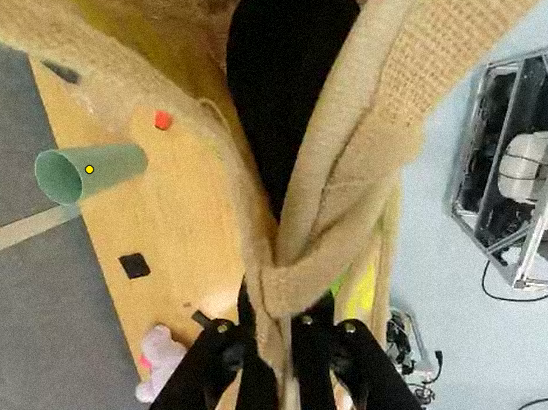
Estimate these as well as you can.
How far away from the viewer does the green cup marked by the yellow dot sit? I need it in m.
about 0.449 m

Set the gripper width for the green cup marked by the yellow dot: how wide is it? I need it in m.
about 0.082 m

